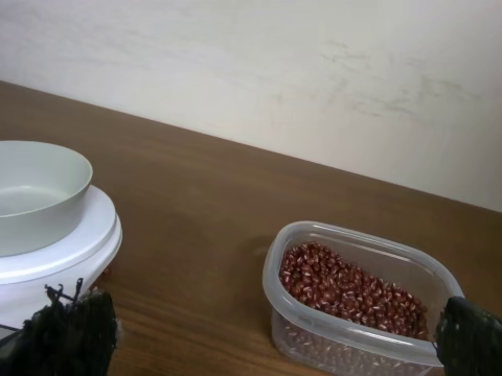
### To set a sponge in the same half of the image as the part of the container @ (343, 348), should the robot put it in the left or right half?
Right.

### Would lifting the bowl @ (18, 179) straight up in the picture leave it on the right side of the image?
No.

